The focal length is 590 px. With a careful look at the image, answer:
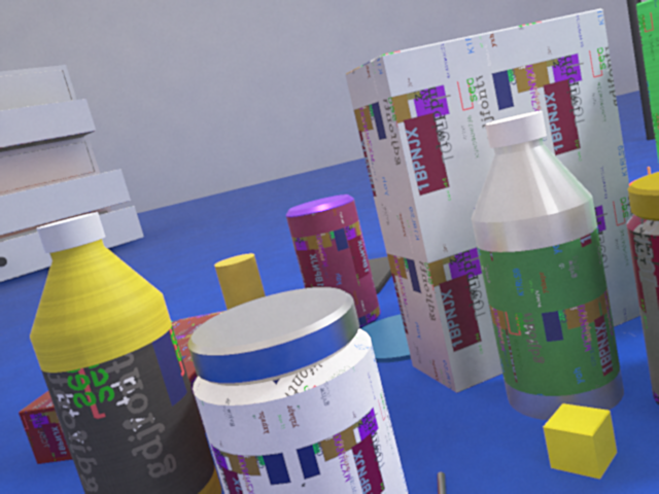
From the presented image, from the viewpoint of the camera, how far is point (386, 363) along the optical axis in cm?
45.6

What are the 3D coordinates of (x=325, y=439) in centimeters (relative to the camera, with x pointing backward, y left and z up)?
(-20.9, 0.1, -6.9)

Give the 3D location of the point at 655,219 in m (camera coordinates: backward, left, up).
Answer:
(-0.271, -0.150, 0.013)

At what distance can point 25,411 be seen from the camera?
42.2cm

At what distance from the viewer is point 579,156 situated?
39.6cm

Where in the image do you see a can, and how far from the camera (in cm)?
[334, 251], 53.0 cm

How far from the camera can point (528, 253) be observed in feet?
0.999

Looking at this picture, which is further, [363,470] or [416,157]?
[416,157]

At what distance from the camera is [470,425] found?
33.9 cm

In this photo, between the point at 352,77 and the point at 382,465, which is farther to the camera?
the point at 352,77

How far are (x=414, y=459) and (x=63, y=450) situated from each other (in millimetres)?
261

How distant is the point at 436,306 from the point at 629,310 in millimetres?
157

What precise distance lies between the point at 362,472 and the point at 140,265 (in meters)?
1.237

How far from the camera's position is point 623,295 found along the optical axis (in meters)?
0.420

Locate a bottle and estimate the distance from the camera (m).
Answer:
(116,372), 0.284 m

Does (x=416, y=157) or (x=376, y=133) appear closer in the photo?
(x=416, y=157)

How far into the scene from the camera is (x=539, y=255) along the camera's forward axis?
30.3 centimetres

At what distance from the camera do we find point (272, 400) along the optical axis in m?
0.204

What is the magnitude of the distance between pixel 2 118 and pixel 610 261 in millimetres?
1792

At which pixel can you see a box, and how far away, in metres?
(451, 161), 0.364 metres
